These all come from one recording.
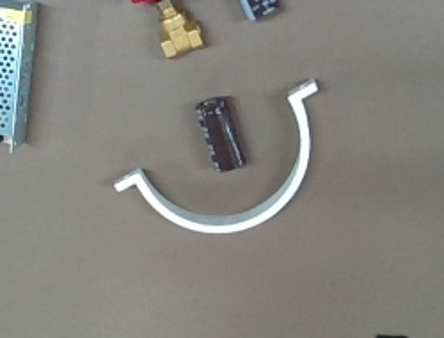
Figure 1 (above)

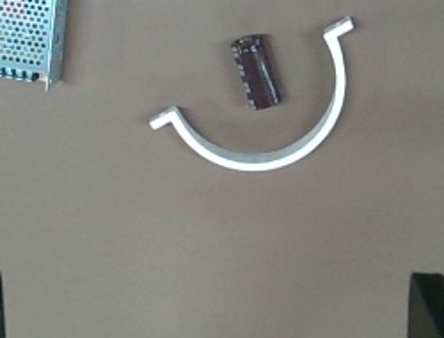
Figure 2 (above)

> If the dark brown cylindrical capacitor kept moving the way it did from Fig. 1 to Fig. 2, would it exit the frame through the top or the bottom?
The top
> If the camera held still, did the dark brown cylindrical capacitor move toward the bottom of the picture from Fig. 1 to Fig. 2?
No
